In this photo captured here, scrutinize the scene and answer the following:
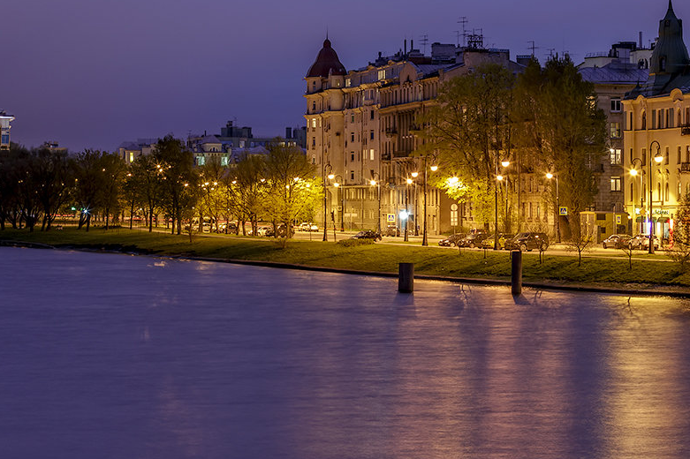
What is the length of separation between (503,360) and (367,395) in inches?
320

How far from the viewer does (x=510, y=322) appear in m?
51.9

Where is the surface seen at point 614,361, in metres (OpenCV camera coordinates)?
(8.09, 3.97, 39.27)

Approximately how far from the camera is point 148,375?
37327 mm

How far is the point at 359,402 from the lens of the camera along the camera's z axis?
105 feet

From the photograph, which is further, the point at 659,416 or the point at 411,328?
the point at 411,328

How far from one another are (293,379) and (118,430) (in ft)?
29.3

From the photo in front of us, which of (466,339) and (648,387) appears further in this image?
(466,339)

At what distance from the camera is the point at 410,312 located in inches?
2230

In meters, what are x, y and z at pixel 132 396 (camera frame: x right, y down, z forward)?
(-5.31, 4.18, 33.07)

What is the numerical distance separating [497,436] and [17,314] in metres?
35.1

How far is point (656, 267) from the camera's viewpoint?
224 feet

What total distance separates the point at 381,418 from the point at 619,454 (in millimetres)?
6254

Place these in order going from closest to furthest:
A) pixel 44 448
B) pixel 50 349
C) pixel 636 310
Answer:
pixel 44 448
pixel 50 349
pixel 636 310

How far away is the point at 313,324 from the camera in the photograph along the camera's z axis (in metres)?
51.8

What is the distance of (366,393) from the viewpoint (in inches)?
1319

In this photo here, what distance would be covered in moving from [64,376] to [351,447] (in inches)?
539

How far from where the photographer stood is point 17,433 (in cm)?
2775

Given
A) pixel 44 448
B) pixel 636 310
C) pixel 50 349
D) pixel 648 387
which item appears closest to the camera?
pixel 44 448

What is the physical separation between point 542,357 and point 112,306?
2674cm

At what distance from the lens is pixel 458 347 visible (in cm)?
4325

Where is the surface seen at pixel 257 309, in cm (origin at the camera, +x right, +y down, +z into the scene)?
(-393, 360, 5938)

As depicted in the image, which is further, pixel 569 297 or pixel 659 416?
pixel 569 297
